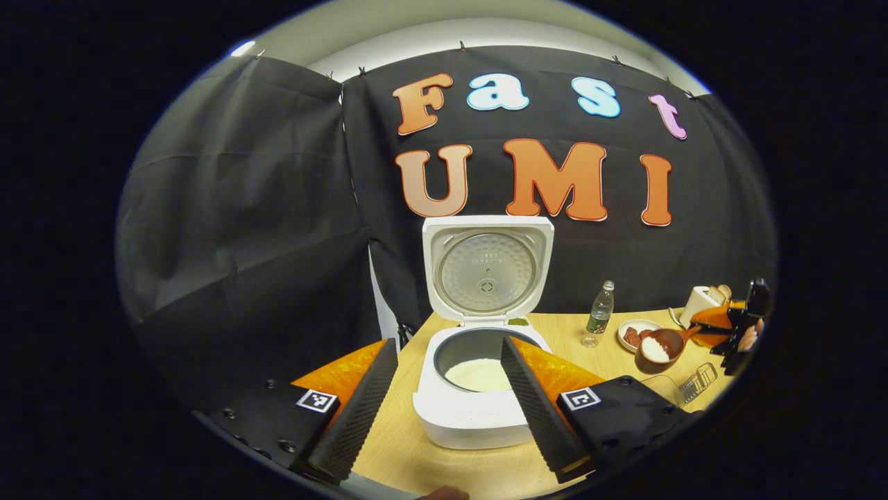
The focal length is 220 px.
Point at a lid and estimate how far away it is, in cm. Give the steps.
Location: (485, 251)
Opposite edges: (425, 269), (548, 267)
Size in the image = √((548 - 425)² + (269 - 267)²) = 123 px
Physical size ≈ 23.8 cm
Depth = focal length × physical size / size in the image = 220 × 23.8 / 123 = 42.6 cm
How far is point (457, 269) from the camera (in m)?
0.43
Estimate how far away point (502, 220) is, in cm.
37.0
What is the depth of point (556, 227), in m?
0.69
